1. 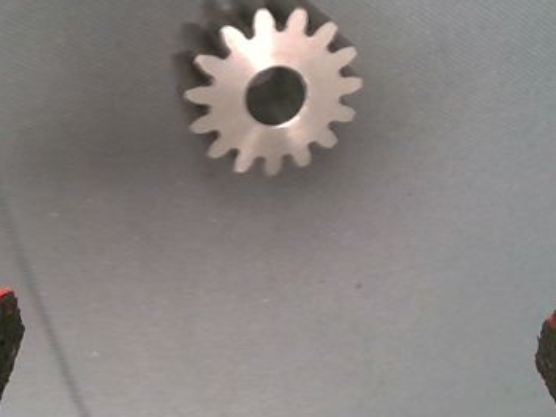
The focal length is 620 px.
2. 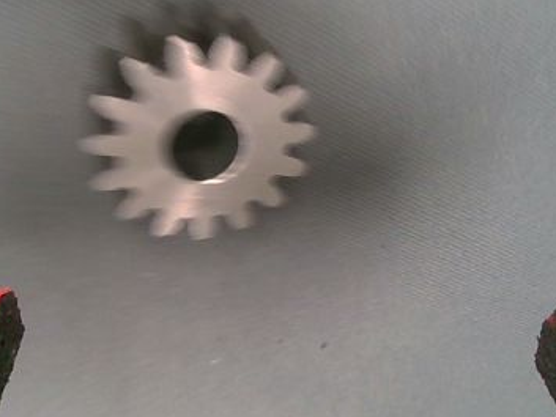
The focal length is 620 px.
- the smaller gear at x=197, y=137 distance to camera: 111 mm
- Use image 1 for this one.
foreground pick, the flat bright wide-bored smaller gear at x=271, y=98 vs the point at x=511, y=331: The flat bright wide-bored smaller gear at x=271, y=98
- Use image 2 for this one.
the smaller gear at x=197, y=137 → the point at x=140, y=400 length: 98 mm
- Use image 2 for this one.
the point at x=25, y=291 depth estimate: 145 mm
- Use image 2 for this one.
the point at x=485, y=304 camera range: 193 mm
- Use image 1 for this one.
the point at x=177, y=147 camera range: 167 mm
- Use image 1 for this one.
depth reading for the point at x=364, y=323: 225 mm
